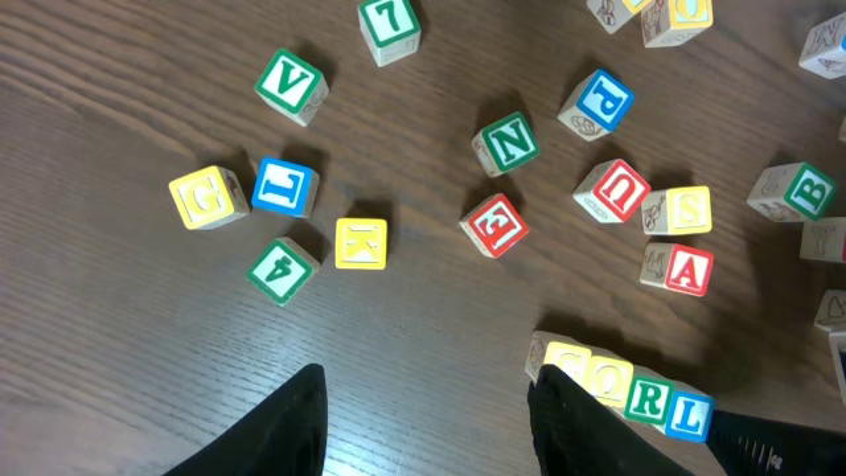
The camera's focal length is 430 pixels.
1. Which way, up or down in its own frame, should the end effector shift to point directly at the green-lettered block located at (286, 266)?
down
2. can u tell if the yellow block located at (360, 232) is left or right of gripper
left
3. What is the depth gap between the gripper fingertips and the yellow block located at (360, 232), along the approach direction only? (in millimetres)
162
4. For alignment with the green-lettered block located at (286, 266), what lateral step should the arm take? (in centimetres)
left 8.3
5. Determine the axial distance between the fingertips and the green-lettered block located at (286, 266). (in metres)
0.151
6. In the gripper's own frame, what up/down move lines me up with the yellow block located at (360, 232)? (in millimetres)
down 38
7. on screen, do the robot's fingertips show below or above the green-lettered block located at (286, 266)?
below
